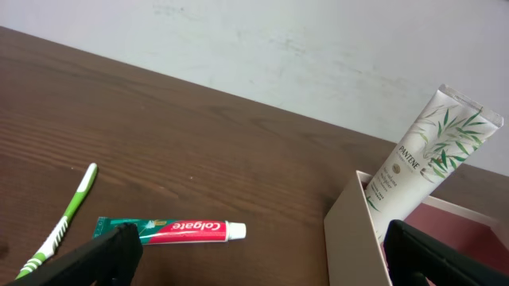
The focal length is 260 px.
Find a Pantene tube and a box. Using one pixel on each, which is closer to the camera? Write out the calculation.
Pantene tube: pixel (455, 124), depth ≈ 21.3 cm
Box: pixel (472, 233), depth ≈ 33.1 cm
Comparison: 21.3 < 33.1
Closer: Pantene tube
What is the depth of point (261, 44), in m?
0.55
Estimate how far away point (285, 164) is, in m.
0.44
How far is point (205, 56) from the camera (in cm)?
56.8
